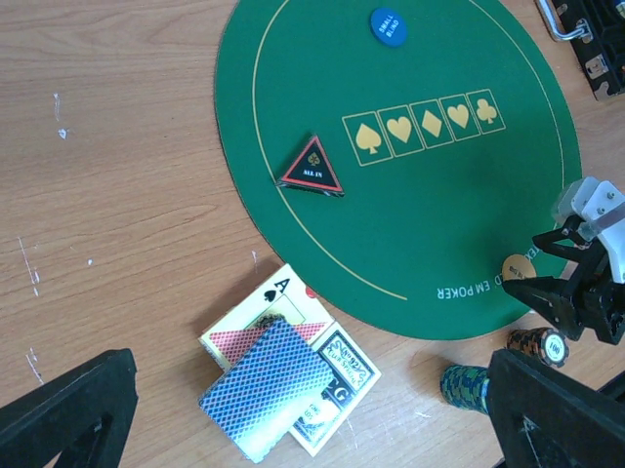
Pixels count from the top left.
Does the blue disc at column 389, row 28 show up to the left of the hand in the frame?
no

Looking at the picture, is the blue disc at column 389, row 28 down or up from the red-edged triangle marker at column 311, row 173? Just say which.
up

